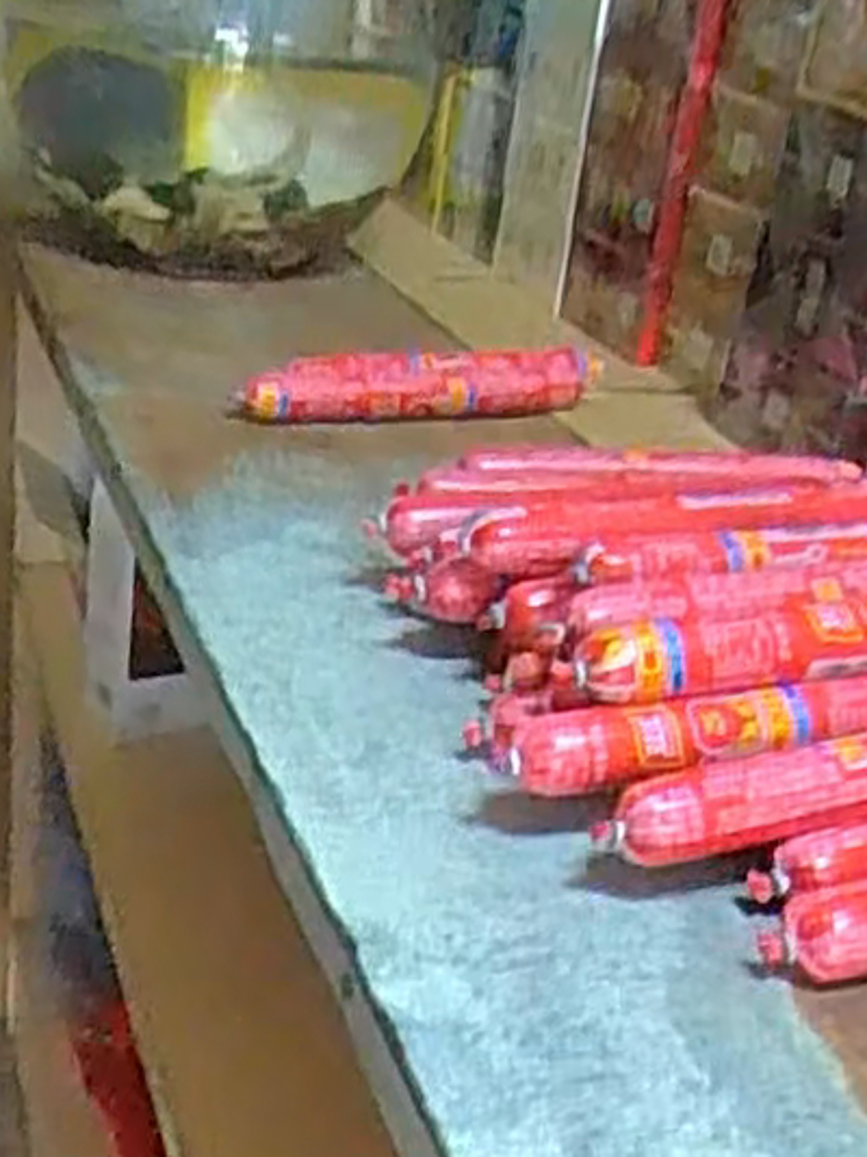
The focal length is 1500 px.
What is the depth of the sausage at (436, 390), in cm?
64.8
